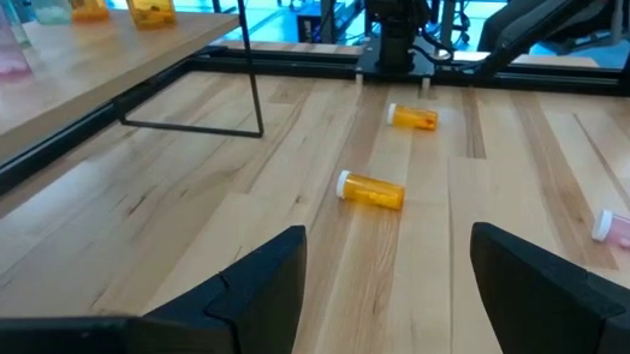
Relative to the end effector, the pink bottle at (617, 231) falls on the right.
Ignoring sideways offset, the pink bottle at (617, 231) is ahead of the fingertips along the gripper's pointing direction by 19.3 centimetres.
